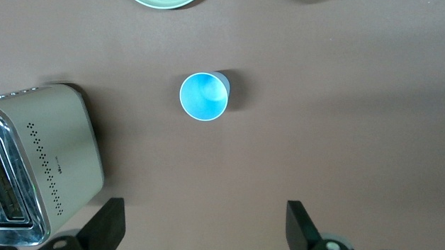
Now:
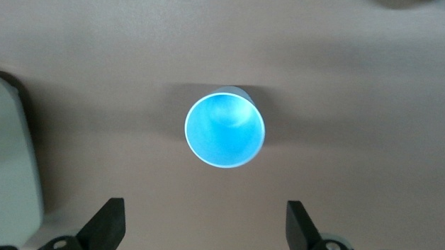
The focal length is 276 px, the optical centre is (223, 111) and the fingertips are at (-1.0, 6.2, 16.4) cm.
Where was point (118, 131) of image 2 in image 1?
[146, 112]
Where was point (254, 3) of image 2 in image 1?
[219, 15]
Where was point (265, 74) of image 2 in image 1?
[233, 60]
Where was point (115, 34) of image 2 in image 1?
[136, 49]
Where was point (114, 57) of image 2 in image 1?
[137, 63]
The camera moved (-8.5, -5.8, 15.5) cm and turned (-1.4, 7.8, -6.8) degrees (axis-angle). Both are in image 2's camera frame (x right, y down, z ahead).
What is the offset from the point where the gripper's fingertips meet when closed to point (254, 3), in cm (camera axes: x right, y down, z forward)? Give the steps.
Same point in image 1: (219, 15)
Lens distortion: small
With the camera's turn undone = (219, 15) rotated by (1.4, -7.8, 6.8) degrees = (193, 4)
Shift in x = 193 - 254 = -61 px
Pixels from centre = 193 - 223 = -30 px
Depth = (focal length * move right - pixels from centre * move ahead) / shift = (276 * (-8.5) - (-30) * 15.5) / (-61) = (-2346 - (-465)) / (-61) = -1881 / (-61) = 30.8 cm
Right of the camera = (x - centre x) * depth / focal length = (254 - 223) * 30.8 / 276 = 3.5 cm
Down from the camera = (y - centre y) * depth / focal length = (3 - 111) * 30.8 / 276 = -12.1 cm
Offset = (right, down, depth) - fingertips = (3.5, -12.1, 30.8) - (-1.0, 6.2, 16.4) = (4.5, -18.3, 14.4) cm
If I closed now, would that point be between the fingertips? no
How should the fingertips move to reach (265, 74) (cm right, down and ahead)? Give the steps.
Same point in image 1: (233, 60)
Lens distortion: small
With the camera's turn undone = (233, 60) rotated by (1.4, -7.8, 6.8) degrees = (202, 52)
Shift in x = 202 - 265 = -63 px
Pixels from centre = 202 - 223 = -21 px
Depth = (focal length * move right - pixels from centre * move ahead) / shift = (276 * (-8.5) - (-21) * 15.5) / (-63) = (-2346 - (-325.5)) / (-63) = -2020.5 / (-63) = 32.1 cm
Right of the camera = (x - centre x) * depth / focal length = (265 - 223) * 32.1 / 276 = 4.9 cm
Down from the camera = (y - centre y) * depth / focal length = (74 - 111) * 32.1 / 276 = -4.3 cm
Offset = (right, down, depth) - fingertips = (4.9, -4.3, 32.1) - (-1.0, 6.2, 16.4) = (5.9, -10.5, 15.7) cm
If I closed now, would that point be between the fingertips? no
